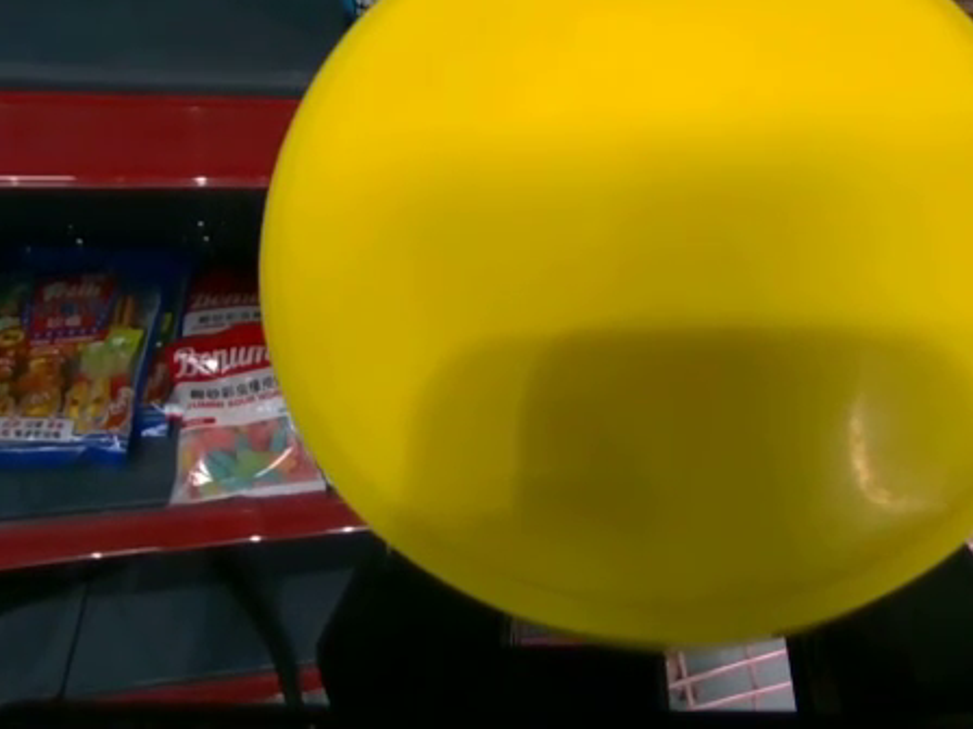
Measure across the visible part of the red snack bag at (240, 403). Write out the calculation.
Real span ~ 16.3 cm
Edge pixels: (234, 329), (249, 496)
Span in the image = sqrt((249 - 234)**2 + (496 - 329)**2) = 168 px
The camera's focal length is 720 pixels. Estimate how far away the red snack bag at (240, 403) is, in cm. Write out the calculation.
Depth = focal length * real span / span in the image = 720 * 16.3 / 168 = 69.9 cm
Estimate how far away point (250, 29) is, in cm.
35.2
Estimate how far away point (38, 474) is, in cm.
62.0
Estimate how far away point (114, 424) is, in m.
0.636
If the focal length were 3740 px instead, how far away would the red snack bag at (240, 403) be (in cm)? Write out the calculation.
Depth = focal length * real span / span in the image = 3740 * 16.3 / 168 = 362.9 cm
